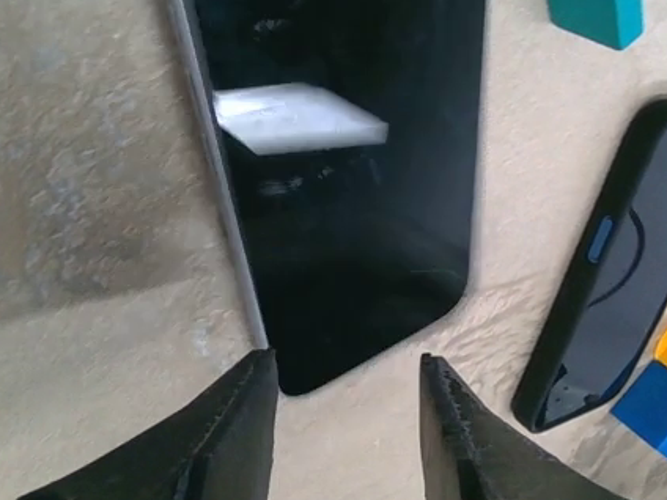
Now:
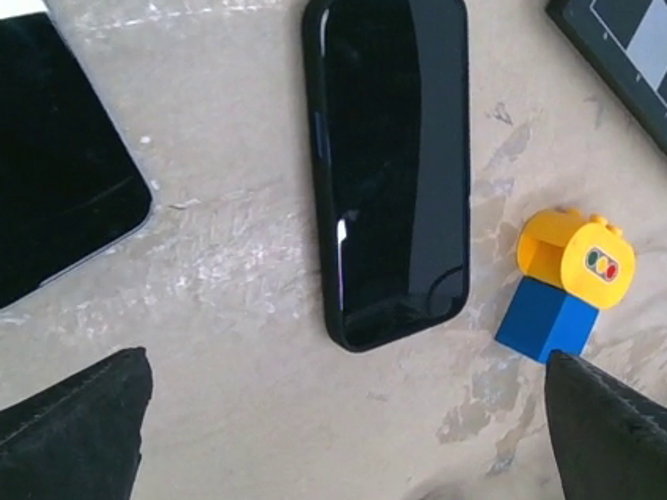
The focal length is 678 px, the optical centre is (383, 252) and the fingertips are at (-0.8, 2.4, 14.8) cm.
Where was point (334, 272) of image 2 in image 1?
[555, 362]
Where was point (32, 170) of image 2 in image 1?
[392, 263]
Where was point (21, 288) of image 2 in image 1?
[332, 373]
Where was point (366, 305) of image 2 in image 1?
[560, 391]
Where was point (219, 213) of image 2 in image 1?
[488, 299]
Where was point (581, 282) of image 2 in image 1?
out of view
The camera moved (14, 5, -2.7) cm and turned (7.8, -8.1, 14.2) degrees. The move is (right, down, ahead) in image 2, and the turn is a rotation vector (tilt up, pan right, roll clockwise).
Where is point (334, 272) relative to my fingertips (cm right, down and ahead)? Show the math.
Same point in image 1: (555, 362)
Lens distortion: small
Corrected for the turn = (555, 362) rotated by (-7.8, 8.1, -14.2) degrees = (703, 404)
Disparity in x = 703 - 334 = 369 px
Pixels from centre = 703 - 383 = 320 px
Depth = (focal length * move right - pixels from centre * move ahead) / disparity = (678 * 14 - 320 * (-2.7)) / 369 = (9492 - (-864)) / 369 = 10356 / 369 = 28.1 cm
Right of the camera = (x - centre x) * depth / focal length = (334 - 383) * 28.1 / 678 = -2.0 cm
Down from the camera = (y - centre y) * depth / focal length = (272 - 252) * 28.1 / 678 = 0.8 cm
From the fingertips = (right, down, depth) - fingertips = (-2.0, 0.8, 28.1) - (-0.8, 2.4, 14.8) = (-1.2, -1.6, 13.3) cm
Between the fingers? no
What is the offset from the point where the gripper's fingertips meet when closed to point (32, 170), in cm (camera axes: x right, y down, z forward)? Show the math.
Same point in image 1: (392, 263)
Lens distortion: small
Corrected for the turn = (392, 263) rotated by (-7.8, 8.1, -14.2) degrees = (503, 341)
Disparity in x = 503 - 32 = 471 px
Pixels from centre = 503 - 383 = 120 px
Depth = (focal length * move right - pixels from centre * move ahead) / disparity = (678 * 14 - 120 * (-2.7)) / 471 = (9492 - (-324)) / 471 = 9816 / 471 = 20.8 cm
Right of the camera = (x - centre x) * depth / focal length = (32 - 383) * 20.8 / 678 = -10.8 cm
Down from the camera = (y - centre y) * depth / focal length = (170 - 252) * 20.8 / 678 = -2.5 cm
From the fingertips = (right, down, depth) - fingertips = (-10.8, -2.5, 20.8) - (-0.8, 2.4, 14.8) = (-10.0, -4.9, 6.0) cm
Between the fingers? no
